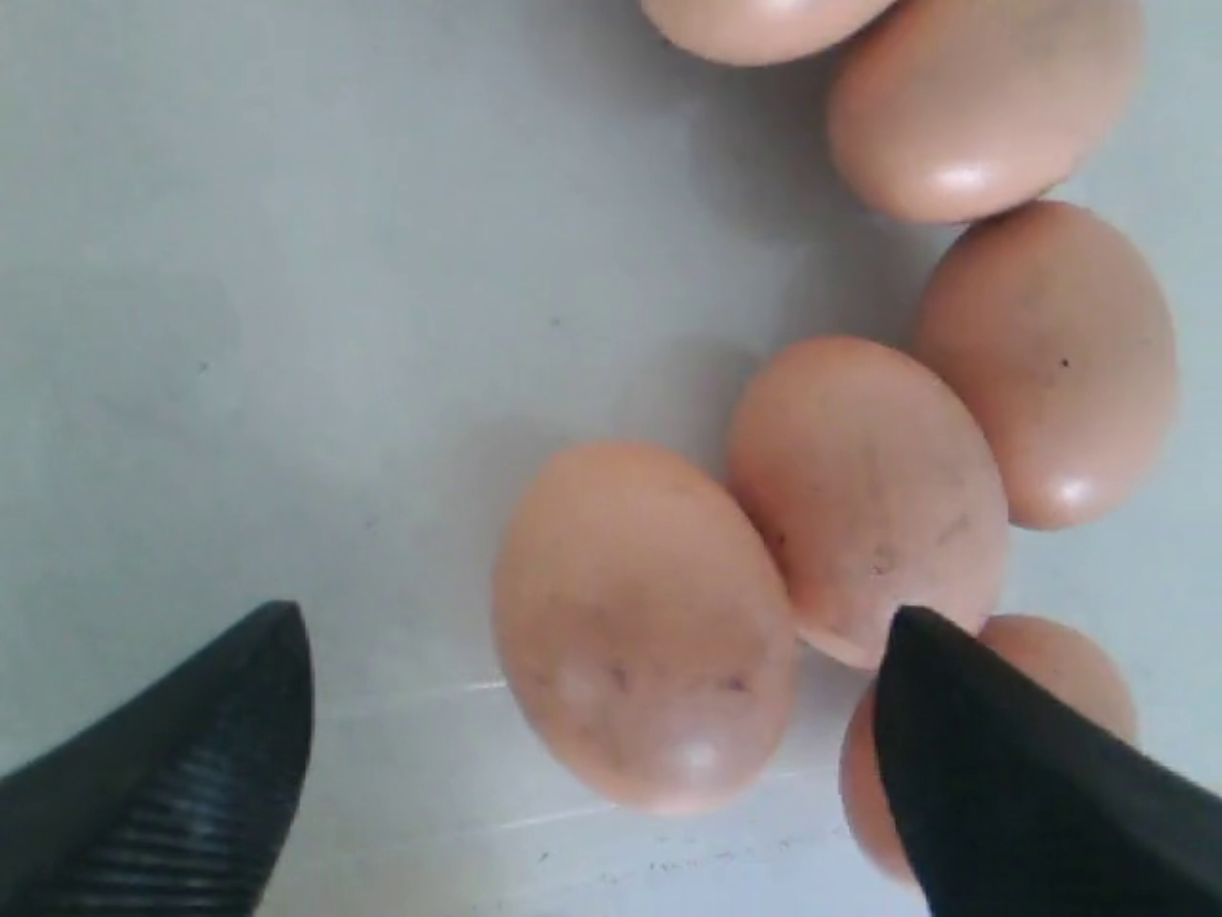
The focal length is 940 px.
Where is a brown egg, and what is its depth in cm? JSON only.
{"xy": [969, 104], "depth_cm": 13.6}
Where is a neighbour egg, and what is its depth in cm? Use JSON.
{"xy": [646, 644], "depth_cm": 12.0}
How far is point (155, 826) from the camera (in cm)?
7.5
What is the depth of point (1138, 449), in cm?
15.2
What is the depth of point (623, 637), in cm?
12.0
